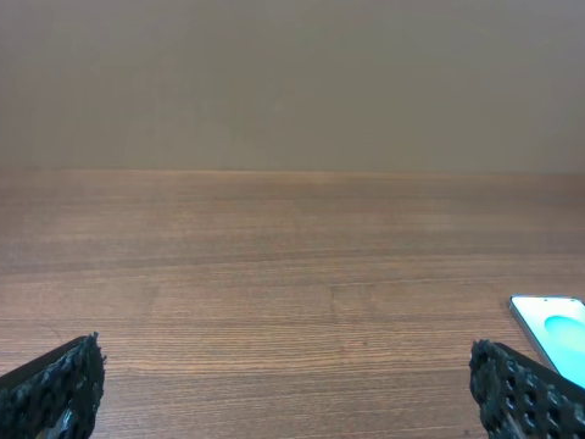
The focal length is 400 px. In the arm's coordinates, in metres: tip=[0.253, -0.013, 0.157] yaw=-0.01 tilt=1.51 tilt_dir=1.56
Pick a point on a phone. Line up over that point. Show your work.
Phone: at (575, 343)
Going straight down, the gripper lands: below the picture
Error right in the picture ≈ 0.240 m
Error up in the picture ≈ 0.169 m
Picture right, in the arm's axes = (cos(yaw), sin(yaw)) = (cos(-0.01), sin(-0.01)) = (1.000, -0.010)
Picture up, in the arm's axes = (-sin(yaw), cos(yaw)) = (0.010, 1.000)
Move = error right * picture right + error up * picture up = 0.240 * (1.000, -0.010) + 0.169 * (0.010, 1.000) = (0.242, 0.167) m
Goal = tip + move = (0.253, -0.013) + (0.242, 0.167) = (0.495, 0.154) m
Distance to move = sqrt(0.242^2 + 0.167^2) = 0.294 m
Lined up before the move (within 0.02 m)? 0.294 >= 0.02, so no
